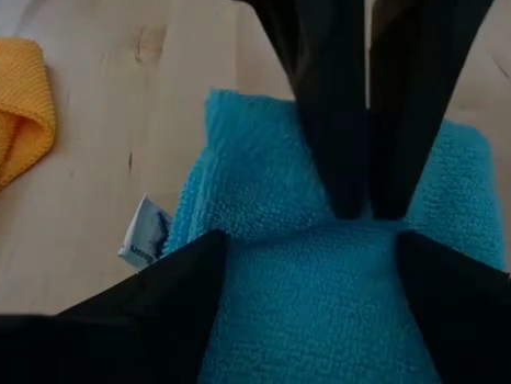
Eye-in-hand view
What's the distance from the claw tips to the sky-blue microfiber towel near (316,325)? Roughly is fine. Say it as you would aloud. twenty-four millimetres
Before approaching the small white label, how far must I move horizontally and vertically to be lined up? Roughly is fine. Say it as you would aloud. left: fifty-seven millimetres, up: one millimetre
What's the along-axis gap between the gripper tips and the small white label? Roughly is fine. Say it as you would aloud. eleven millimetres
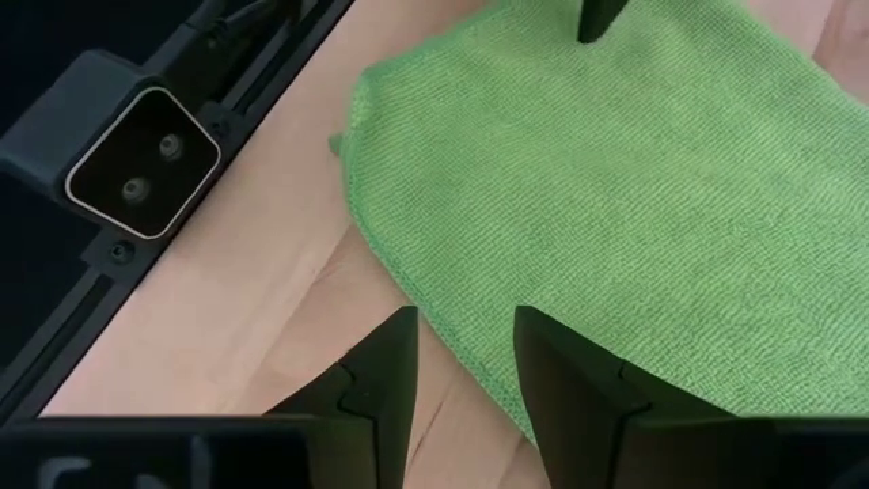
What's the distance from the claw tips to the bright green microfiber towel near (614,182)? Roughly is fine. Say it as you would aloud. one hundred two millimetres
